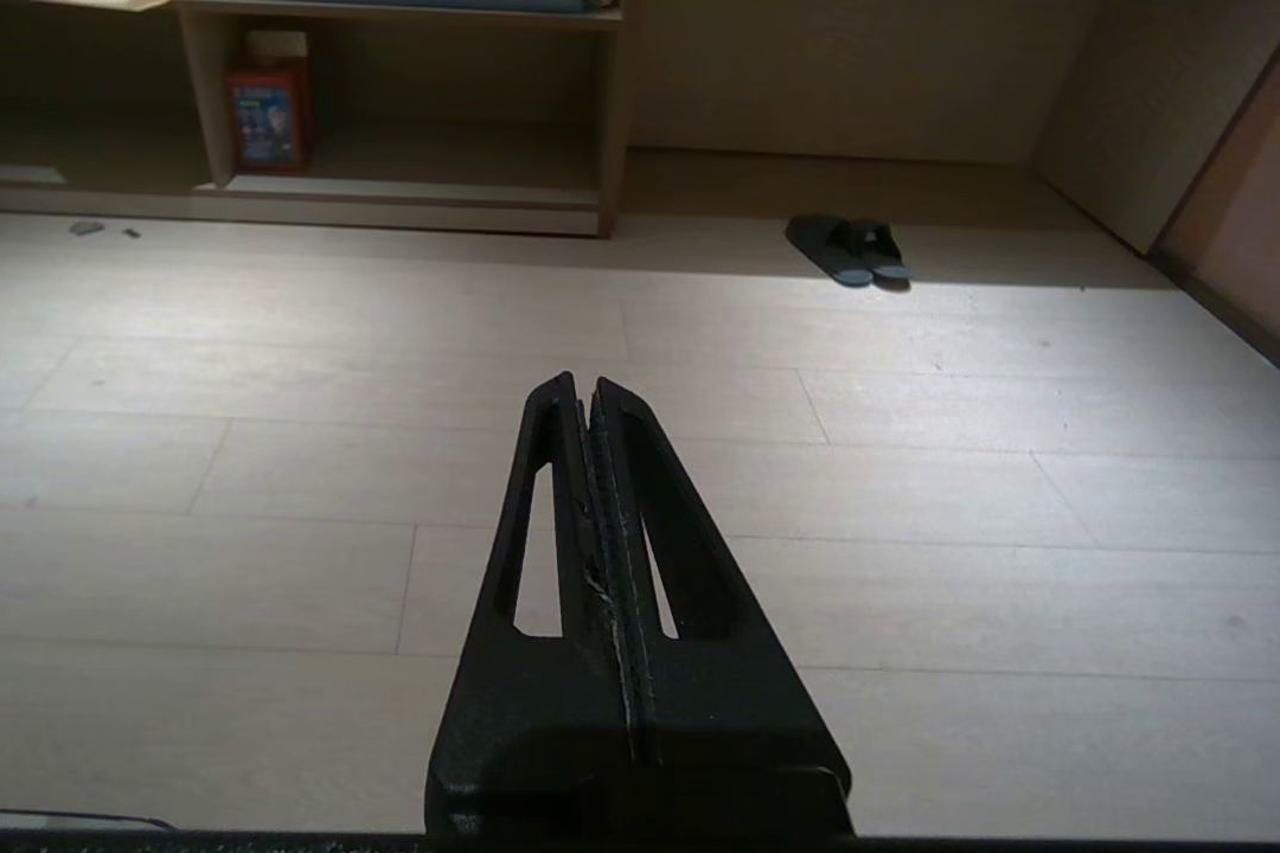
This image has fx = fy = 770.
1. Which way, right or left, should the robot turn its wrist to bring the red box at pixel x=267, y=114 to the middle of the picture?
Left.
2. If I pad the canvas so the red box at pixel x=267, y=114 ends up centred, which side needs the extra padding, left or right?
Left.
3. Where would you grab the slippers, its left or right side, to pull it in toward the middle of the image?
Left.
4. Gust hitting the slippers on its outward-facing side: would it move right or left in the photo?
Left.
